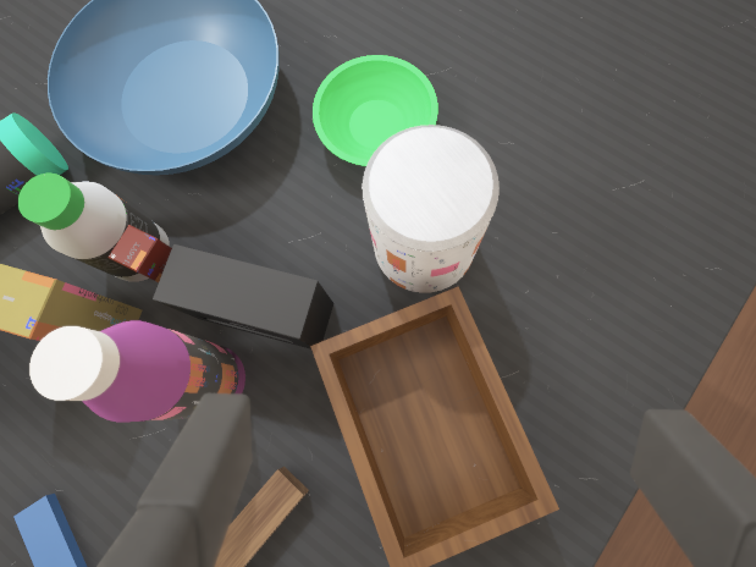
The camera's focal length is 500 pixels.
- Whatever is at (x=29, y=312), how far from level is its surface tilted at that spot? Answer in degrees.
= 0
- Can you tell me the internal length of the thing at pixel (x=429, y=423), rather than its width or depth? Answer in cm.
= 12
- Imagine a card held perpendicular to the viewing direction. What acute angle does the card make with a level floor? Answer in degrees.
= 14
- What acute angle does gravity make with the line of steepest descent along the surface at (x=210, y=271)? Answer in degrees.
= 90
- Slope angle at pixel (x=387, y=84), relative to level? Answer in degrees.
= 40
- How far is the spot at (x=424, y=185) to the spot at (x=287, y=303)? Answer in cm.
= 11
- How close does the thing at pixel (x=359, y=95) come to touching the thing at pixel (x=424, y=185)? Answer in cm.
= 2
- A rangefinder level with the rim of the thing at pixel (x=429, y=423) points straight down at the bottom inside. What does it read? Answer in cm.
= 4
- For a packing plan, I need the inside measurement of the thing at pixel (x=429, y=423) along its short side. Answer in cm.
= 8
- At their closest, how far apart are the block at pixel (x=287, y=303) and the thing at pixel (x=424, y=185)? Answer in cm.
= 4
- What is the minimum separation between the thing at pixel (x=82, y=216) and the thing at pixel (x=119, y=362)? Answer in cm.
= 7
